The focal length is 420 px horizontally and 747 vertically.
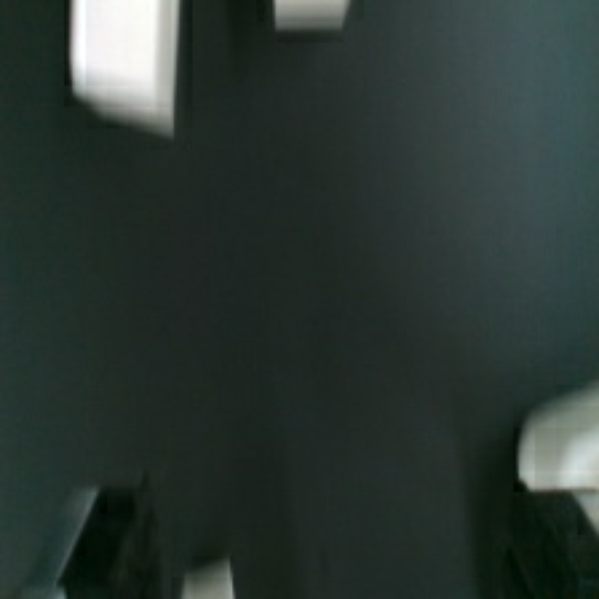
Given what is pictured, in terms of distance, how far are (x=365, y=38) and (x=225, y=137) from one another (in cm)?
6.8

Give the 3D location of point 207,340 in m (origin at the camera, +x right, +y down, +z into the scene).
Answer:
(-0.044, 0.012, 0.194)

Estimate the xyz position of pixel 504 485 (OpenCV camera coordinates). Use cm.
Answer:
(9.8, 5.3, 20.8)

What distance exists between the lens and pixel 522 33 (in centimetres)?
19.7

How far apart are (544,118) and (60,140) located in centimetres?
22.1

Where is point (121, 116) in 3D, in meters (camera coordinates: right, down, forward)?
(-0.080, -0.044, 0.187)

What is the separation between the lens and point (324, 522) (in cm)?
20.1

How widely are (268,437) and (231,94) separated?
0.090 m

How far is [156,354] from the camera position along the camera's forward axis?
192 millimetres

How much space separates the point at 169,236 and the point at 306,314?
2.56 inches

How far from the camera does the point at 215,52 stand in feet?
0.616

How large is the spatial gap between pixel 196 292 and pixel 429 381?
0.112m

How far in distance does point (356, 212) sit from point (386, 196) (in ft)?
0.047

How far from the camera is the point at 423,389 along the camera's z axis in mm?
203

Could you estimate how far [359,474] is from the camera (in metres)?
0.202

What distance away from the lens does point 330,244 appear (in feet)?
0.644

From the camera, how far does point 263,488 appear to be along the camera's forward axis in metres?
0.198

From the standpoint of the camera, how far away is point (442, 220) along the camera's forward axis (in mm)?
200
